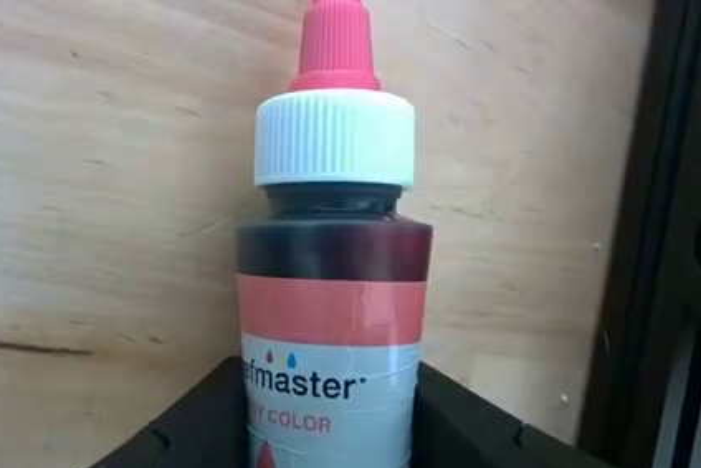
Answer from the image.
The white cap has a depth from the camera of 0.084 m.
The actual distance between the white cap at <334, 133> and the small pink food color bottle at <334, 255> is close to 0.019 m.
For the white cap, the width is 0.014 m.
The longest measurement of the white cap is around 0.026 m.
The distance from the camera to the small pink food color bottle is 0.083 m.
